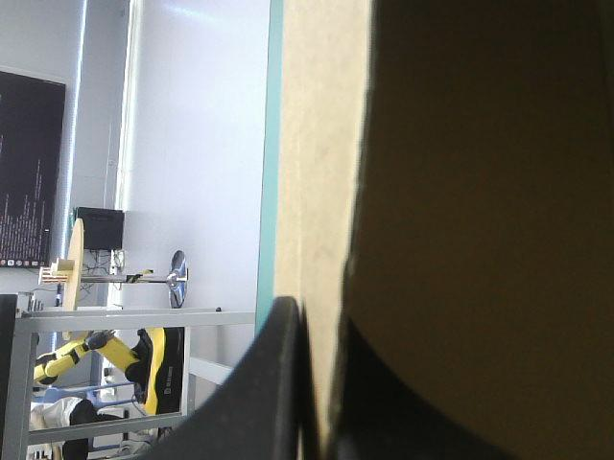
1. Say which is nearer to the lens: point x=63, y=181 or point x=199, y=417.
Point x=199, y=417
2. Give me the depth of point x=62, y=68. Measure in meters.
Roughly 3.59 m
3. Tell me the distance from the camera to point x=28, y=223. Measure in meters.
Roughly 3.35 m
4. What's the distance to point x=81, y=97 from the camera position? Measure in meters.
Roughly 3.63 m
